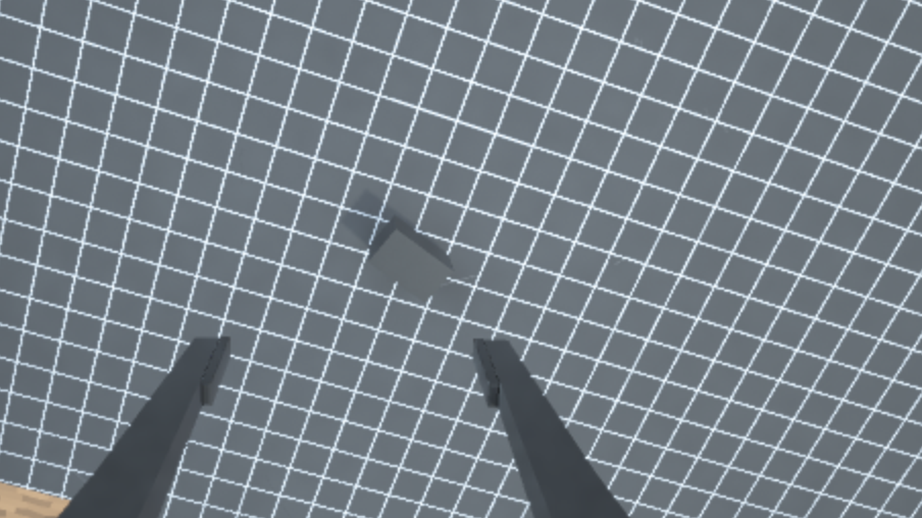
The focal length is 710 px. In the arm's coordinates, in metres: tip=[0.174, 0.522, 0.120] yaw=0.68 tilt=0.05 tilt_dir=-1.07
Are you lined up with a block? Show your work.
Block: at (408, 260)
Spot straight below the gripper: (360, 175)
Error right in the image ≈ 0.019 m
Error up in the image ≈ -0.029 m
Image right, in the arm's axes = (cos(yaw), sin(yaw)) = (cos(0.68), sin(0.68)) = (0.778, 0.629)
Image up, in the arm's axes = (-sin(yaw), cos(yaw)) = (-0.629, 0.778)
Move = error right · image right + error up · image up = 0.019 · (0.778, 0.629) + (-0.029) · (-0.629, 0.778) = (0.033, -0.011) m
Goal = tip + move = (0.174, 0.522) + (0.033, -0.011) = (0.207, 0.511) m
Length of the move = √(0.033² + (-0.011)²) = 0.035 m
Lined up (within 0.02 m)? 0.035 ≥ 0.02, so no
